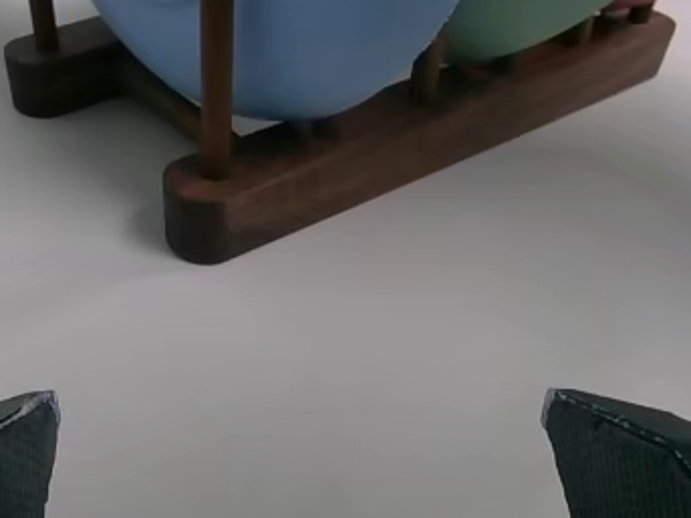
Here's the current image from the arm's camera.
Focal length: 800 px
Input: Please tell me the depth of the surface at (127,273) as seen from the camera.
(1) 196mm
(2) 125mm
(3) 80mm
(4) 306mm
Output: 1
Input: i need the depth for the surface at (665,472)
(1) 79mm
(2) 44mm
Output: 1
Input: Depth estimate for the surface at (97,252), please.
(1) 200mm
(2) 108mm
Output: 1
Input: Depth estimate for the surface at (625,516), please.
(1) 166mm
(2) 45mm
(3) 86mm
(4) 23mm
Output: 3
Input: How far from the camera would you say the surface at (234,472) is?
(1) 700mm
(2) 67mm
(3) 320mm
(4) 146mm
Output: 4
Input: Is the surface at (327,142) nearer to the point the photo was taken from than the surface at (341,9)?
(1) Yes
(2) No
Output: 2
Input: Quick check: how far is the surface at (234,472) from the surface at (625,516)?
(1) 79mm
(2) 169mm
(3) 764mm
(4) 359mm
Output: 1
